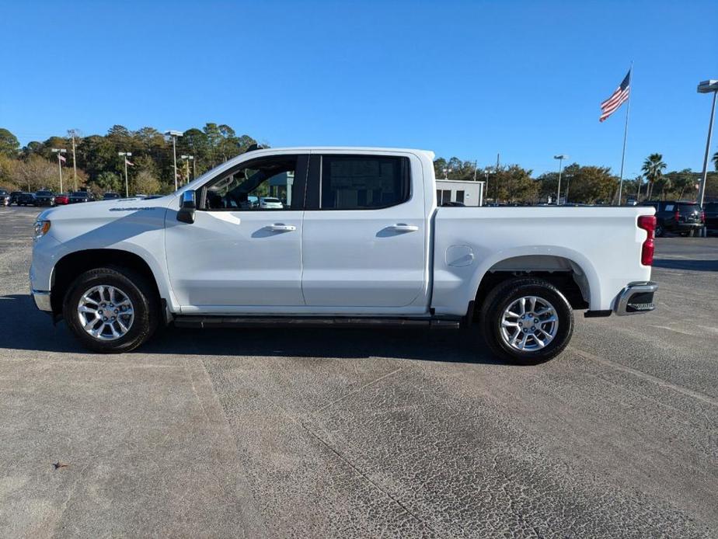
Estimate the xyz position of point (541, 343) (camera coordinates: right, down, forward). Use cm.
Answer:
(175, 71, 463)

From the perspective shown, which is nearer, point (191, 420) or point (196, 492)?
point (196, 492)

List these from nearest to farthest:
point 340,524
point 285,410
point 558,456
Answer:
1. point 340,524
2. point 558,456
3. point 285,410

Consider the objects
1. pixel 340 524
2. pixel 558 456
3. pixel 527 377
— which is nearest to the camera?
pixel 340 524

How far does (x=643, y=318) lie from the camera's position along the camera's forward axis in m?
6.77

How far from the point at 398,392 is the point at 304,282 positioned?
1342 millimetres

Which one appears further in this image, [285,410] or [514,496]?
[285,410]

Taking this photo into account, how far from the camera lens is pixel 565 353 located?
5.07 metres

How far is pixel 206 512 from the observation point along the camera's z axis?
248cm

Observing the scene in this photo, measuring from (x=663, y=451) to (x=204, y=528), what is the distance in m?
2.83

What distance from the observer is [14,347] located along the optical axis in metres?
4.99

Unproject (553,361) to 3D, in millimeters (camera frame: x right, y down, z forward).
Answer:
(1929, 913, 4801)

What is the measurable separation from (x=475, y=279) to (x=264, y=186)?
90.1 inches

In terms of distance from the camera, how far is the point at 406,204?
4551mm

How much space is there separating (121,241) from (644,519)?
454cm

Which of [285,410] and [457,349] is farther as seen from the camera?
[457,349]

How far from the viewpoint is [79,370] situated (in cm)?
436

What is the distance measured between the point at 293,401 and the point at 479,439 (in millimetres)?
1426

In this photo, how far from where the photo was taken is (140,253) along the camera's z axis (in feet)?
15.1

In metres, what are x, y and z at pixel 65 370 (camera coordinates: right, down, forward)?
(-2.65, 0.91, 4.38)

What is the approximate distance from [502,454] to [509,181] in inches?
2690

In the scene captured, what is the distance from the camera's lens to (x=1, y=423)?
335 centimetres

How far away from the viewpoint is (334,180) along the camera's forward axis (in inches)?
184
